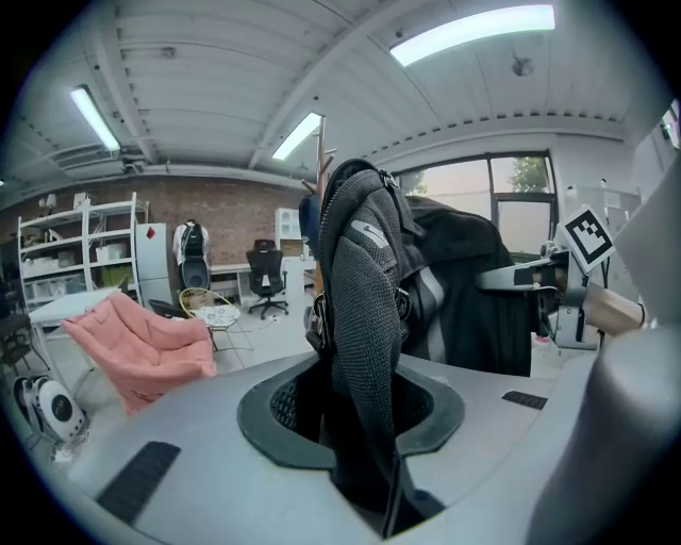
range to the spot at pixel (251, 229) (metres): 3.07
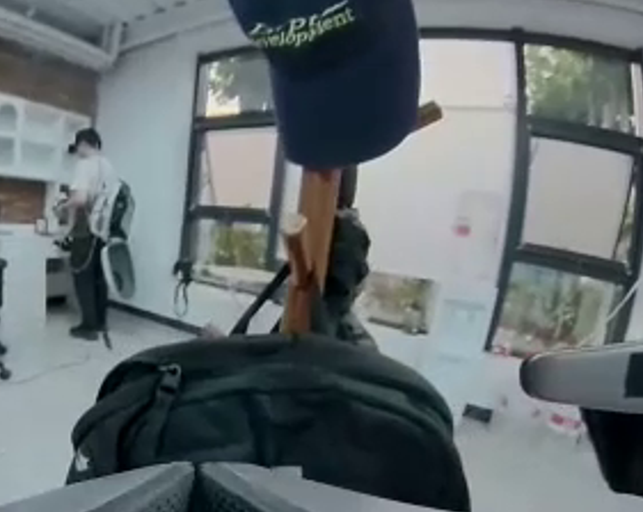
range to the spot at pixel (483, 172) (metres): 2.45
